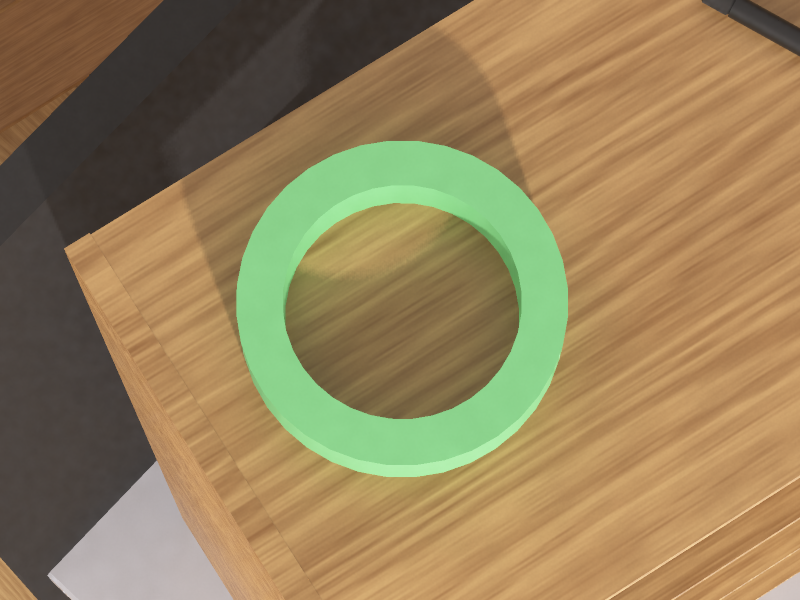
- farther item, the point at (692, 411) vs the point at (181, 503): the point at (181, 503)
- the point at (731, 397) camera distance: 41.9 inches
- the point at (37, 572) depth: 64.5 inches
